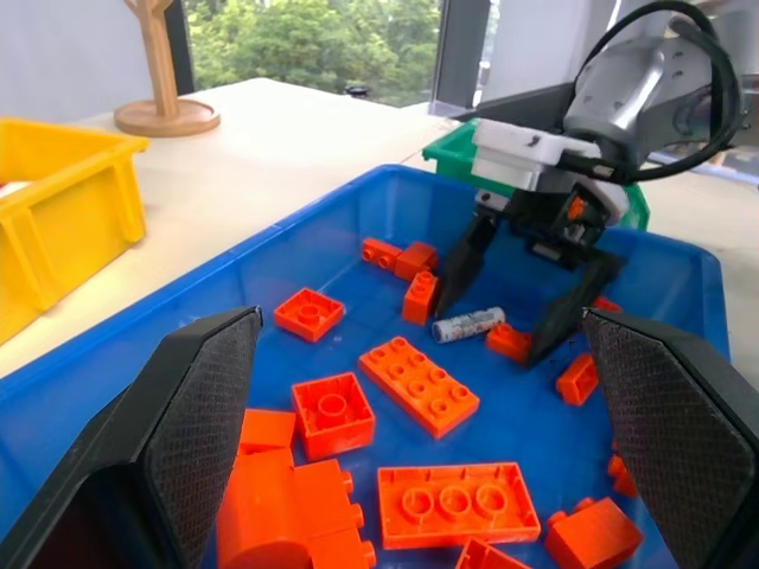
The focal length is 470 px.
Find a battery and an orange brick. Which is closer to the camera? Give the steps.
Battery: pixel (463, 326), depth ≈ 26.9 cm
Orange brick: pixel (420, 385), depth ≈ 23.1 cm
Comparison: 23.1 < 26.9
Closer to the camera: orange brick
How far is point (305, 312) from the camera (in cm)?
26.9
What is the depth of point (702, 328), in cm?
21.7
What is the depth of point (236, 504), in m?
0.156
